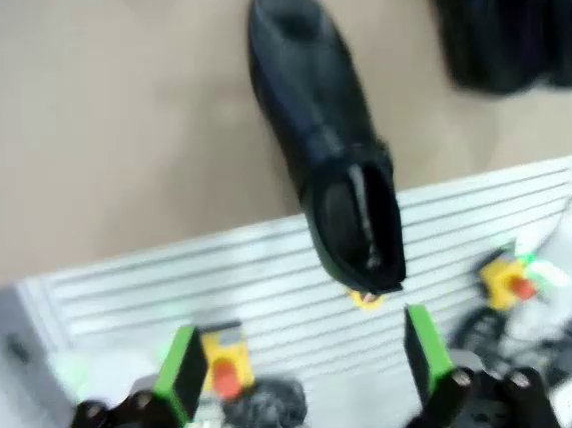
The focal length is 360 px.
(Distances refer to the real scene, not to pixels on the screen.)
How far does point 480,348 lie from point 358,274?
1.725 feet

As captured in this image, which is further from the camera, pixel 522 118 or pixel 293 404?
pixel 293 404

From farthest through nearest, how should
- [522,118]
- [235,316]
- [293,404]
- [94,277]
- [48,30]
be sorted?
1. [293,404]
2. [235,316]
3. [94,277]
4. [522,118]
5. [48,30]

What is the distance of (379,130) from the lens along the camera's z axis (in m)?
0.332

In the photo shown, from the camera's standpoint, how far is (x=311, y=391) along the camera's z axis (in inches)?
23.18

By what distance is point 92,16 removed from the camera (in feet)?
0.801

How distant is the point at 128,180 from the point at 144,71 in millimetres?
93

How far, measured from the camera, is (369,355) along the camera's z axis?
59.2cm

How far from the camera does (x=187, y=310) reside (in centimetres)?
49.1

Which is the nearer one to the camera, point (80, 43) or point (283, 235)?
point (80, 43)

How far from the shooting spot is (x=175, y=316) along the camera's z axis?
0.488 m

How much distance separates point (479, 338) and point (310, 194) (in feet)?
1.856

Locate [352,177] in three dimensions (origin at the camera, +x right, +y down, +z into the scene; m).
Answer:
(0.045, -0.025, 0.243)

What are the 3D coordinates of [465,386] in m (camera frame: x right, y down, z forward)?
(0.049, 0.048, 0.084)

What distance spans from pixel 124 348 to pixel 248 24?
458mm

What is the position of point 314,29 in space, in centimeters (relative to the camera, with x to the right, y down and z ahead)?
(2.0, -14.2, 25.4)

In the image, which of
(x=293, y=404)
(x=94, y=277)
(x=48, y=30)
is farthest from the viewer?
(x=293, y=404)

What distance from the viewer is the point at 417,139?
0.344 metres

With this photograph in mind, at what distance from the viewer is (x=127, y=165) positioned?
0.288 meters

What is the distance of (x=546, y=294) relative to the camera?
1.881 ft

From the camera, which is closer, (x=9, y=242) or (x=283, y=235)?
(x=9, y=242)

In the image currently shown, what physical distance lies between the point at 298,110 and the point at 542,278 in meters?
0.615

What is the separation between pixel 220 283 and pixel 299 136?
0.302 meters
